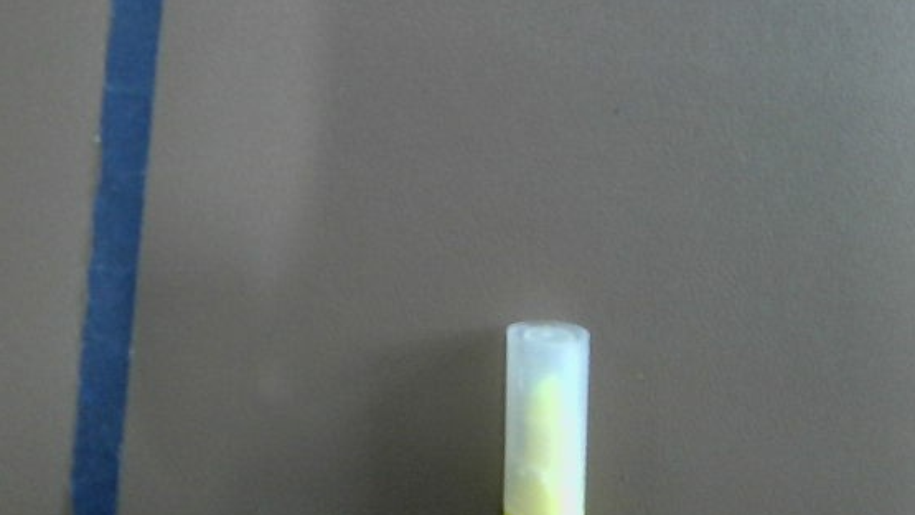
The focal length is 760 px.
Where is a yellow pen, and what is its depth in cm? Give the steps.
Pixel: (546, 420)
Edge pixels: (505, 436), (586, 437)
Size in pixels = sqrt((586 - 505)**2 + (437 - 436)**2) = 81 px
Real size ~ 1.6 cm
Depth = focal length * real size / size in pixels = 760 * 1.6 / 81 = 15.0 cm
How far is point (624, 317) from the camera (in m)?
0.15
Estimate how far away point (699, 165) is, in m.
0.15
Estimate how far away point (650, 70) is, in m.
0.15
